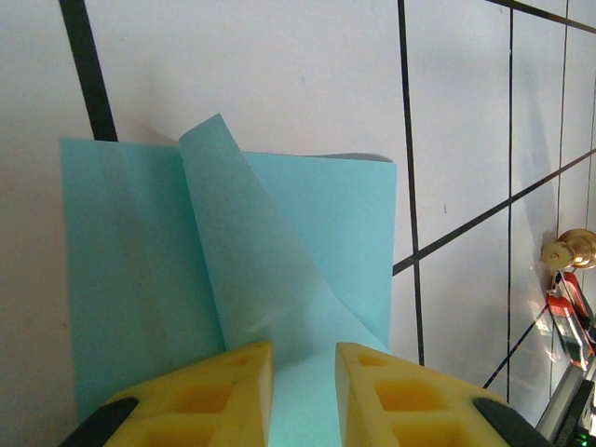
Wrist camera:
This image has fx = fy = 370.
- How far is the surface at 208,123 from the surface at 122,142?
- ~1.8 cm
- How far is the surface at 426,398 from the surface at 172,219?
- ~6.2 cm
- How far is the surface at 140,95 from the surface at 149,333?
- ~4.7 cm
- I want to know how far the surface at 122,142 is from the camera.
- ~6.9 cm
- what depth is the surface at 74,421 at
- ~6.7 cm
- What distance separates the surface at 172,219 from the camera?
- ~7.6 cm
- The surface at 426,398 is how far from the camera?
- ~7.0 cm
